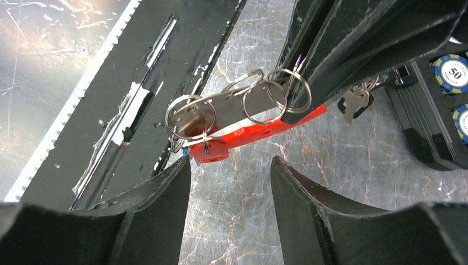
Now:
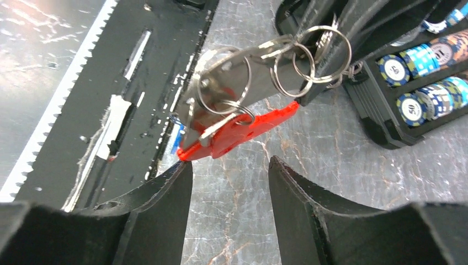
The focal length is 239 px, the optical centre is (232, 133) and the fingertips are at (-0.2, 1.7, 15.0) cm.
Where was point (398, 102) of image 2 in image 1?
[455, 114]
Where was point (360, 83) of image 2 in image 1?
[406, 87]
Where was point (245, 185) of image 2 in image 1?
[256, 189]
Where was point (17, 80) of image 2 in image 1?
[52, 62]
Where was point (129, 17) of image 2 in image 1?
[158, 5]
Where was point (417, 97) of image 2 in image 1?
out of view
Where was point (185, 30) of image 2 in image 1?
[212, 19]
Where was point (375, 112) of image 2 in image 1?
[422, 124]
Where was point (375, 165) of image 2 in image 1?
[415, 187]
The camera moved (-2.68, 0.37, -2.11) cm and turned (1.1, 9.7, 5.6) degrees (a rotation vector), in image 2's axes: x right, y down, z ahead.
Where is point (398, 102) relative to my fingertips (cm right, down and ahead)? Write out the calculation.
Same point in image 1: (455, 114)
Lens distortion: small
With the camera's turn undone = (455, 114) rotated by (-1.1, -9.7, -5.6) degrees = (387, 104)
Disparity in x = 387 - 398 = -11 px
Pixels from centre = 387 - 232 = 155 px
Depth = (focal length * move right - pixels from centre * move ahead) / disparity = (239 * (-2.68) - 155 * (-2.11)) / (-11) = (-640.52 - (-327.05)) / (-11) = -313.47 / (-11) = 28.5 cm
Right of the camera = (x - centre x) * depth / focal length = (398 - 232) * 28.5 / 239 = 19.8 cm
Down from the camera = (y - centre y) * depth / focal length = (102 - 133) * 28.5 / 239 = -3.7 cm
From the fingertips = (right, down, depth) - fingertips = (19.8, -3.7, 28.5) - (-0.2, 1.7, 15.0) = (20.0, -5.4, 13.5) cm
Would closing now pinch that exact spot? no
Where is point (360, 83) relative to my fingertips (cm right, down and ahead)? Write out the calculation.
Same point in image 1: (406, 87)
Lens distortion: small
With the camera's turn undone = (406, 87) rotated by (-1.1, -9.7, -5.6) degrees = (346, 83)
Disparity in x = 346 - 360 = -14 px
Pixels from centre = 346 - 232 = 114 px
Depth = (focal length * move right - pixels from centre * move ahead) / disparity = (239 * (-2.68) - 114 * (-2.11)) / (-14) = (-640.52 - (-240.54)) / (-14) = -399.98 / (-14) = 28.6 cm
Right of the camera = (x - centre x) * depth / focal length = (360 - 232) * 28.6 / 239 = 15.3 cm
Down from the camera = (y - centre y) * depth / focal length = (83 - 133) * 28.6 / 239 = -6.0 cm
From the fingertips = (right, down, depth) - fingertips = (15.3, -6.0, 28.6) - (-0.2, 1.7, 15.0) = (15.5, -7.7, 13.6) cm
Would closing now pinch that exact spot? no
